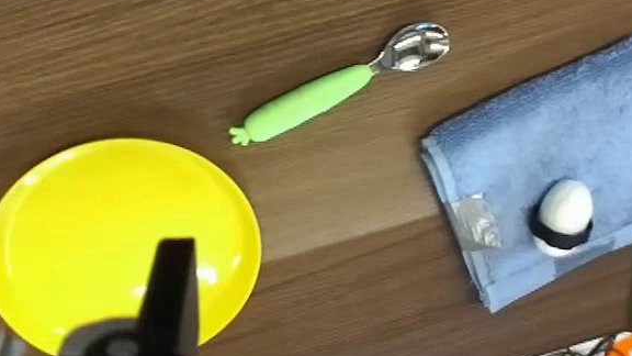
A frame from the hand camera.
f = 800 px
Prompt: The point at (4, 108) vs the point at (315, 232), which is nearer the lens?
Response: the point at (4, 108)

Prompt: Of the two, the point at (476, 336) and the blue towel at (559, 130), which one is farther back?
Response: the point at (476, 336)

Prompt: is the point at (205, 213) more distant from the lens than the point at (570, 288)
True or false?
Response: false

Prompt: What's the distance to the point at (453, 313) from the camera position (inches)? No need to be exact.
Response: 26 in

